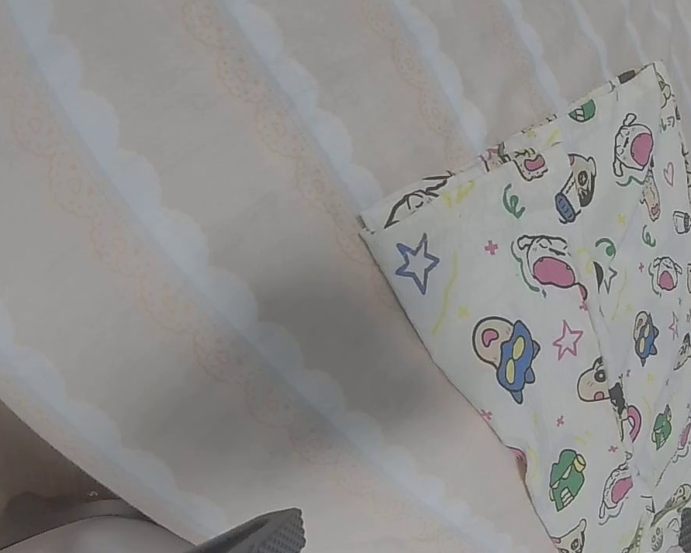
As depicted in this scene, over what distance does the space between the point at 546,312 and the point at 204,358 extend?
186 mm

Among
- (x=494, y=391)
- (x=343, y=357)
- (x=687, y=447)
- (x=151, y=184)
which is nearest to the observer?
(x=151, y=184)

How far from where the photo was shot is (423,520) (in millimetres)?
200

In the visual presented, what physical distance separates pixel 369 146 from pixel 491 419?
0.163 meters

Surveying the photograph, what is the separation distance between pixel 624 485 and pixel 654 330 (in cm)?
14.6

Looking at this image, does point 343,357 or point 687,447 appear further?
point 687,447

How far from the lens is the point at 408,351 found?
198 mm

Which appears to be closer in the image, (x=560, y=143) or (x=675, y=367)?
(x=560, y=143)

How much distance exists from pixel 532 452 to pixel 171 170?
0.247m

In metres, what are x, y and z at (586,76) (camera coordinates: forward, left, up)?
(0.244, -0.163, 0.154)

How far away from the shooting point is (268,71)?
0.174 meters

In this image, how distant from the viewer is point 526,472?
22.1 cm

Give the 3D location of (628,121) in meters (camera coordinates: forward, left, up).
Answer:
(0.252, -0.208, 0.130)

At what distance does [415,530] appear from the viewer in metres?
0.199

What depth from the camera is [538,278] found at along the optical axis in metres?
0.217

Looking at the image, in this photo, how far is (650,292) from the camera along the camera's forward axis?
278mm

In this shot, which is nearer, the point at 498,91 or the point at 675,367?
the point at 498,91

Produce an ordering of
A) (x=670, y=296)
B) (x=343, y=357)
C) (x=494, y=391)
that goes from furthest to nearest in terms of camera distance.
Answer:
(x=670, y=296) → (x=494, y=391) → (x=343, y=357)

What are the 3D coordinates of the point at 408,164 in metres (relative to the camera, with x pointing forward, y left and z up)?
(0.199, -0.029, 0.056)

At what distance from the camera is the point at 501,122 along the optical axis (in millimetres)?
219

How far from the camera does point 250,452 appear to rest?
17.1 centimetres

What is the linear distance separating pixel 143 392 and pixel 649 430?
0.394 metres

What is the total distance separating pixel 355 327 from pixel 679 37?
1.531 ft
